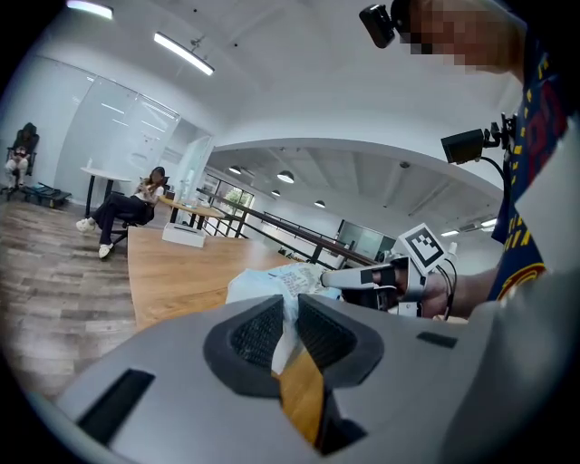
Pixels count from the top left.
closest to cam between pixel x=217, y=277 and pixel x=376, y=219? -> Pixel x=217, y=277
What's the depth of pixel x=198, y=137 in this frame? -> 2.58 m
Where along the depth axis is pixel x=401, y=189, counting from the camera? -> 3.91 m
